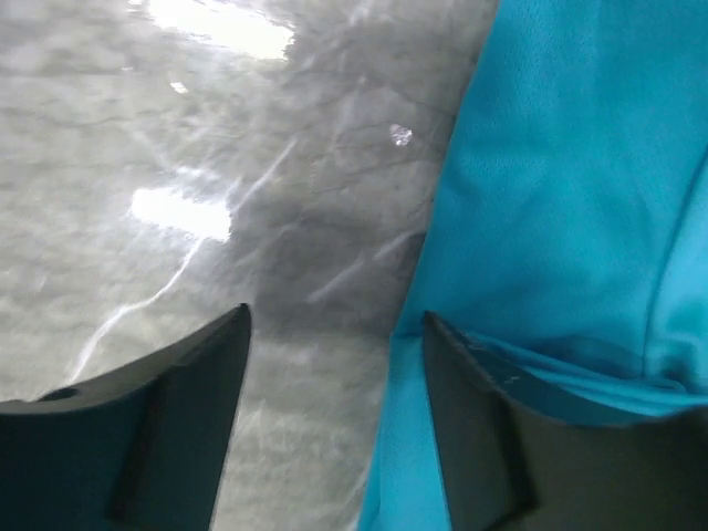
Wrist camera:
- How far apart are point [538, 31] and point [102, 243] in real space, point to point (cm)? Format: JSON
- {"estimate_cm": 15.3}
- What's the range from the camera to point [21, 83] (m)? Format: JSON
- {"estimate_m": 0.127}
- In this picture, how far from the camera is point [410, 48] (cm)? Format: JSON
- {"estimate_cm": 12.7}
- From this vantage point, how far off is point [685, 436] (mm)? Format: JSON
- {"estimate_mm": 37}
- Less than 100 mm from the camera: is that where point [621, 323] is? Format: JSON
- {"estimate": false}
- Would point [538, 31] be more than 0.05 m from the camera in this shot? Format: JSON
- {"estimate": true}
